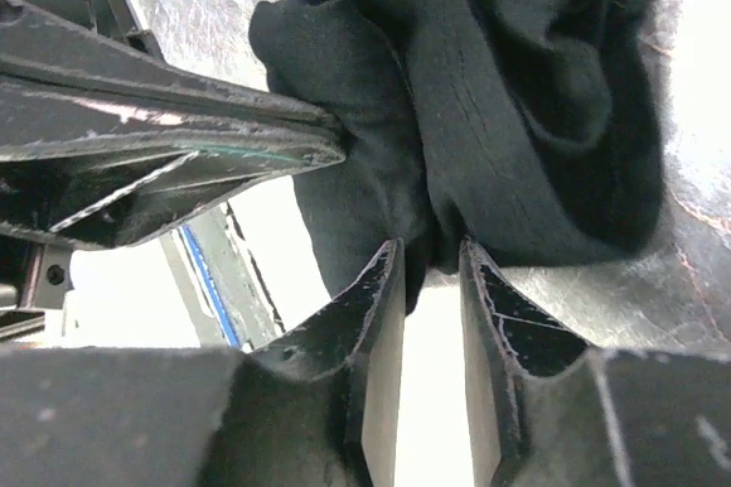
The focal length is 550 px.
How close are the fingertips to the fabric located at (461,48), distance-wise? 2.2 inches
